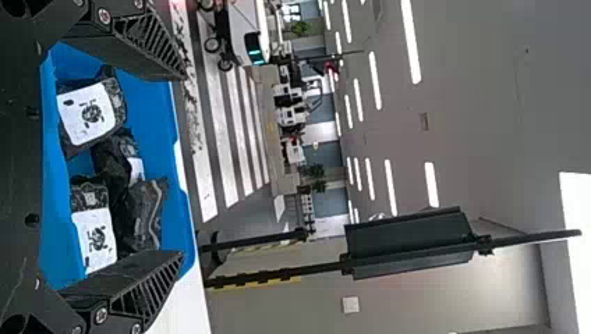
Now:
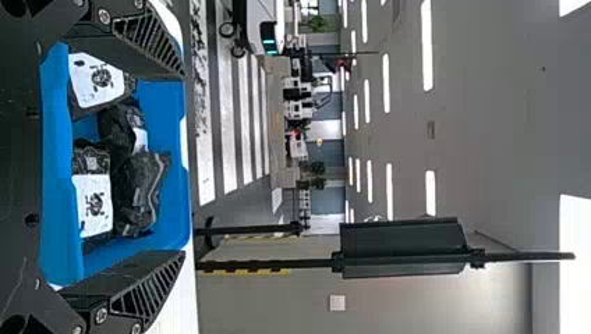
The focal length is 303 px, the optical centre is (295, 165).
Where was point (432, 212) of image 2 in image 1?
[435, 203]
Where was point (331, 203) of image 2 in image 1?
[334, 205]
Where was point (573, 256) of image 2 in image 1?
[580, 233]
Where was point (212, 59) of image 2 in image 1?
[200, 75]
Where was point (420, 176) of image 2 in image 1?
[419, 168]
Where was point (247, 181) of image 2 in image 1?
[248, 192]
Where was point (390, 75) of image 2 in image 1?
[379, 72]
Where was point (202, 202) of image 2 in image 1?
[205, 218]
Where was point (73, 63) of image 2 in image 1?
[62, 103]
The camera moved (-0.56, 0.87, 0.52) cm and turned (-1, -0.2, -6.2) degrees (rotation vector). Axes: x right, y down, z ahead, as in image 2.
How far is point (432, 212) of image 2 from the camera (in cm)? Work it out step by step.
Match in image 1: (435, 203)
Lens distortion: small
Without the rotation = (435, 203) rotated by (1, 0.2, 6.2) degrees = (431, 213)
Shift in x = 431 - 432 = -1 px, too small to triangulate
Depth by eye ≈ 432.1 cm
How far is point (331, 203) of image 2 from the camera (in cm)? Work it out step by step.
Match in image 1: (334, 205)
Lens distortion: small
Without the rotation = (334, 205) rotated by (1, 0.2, 6.2) degrees = (331, 204)
Shift in y = 204 - 203 = 1 px, too small to triangulate
Depth by eye ≈ 950.2 cm
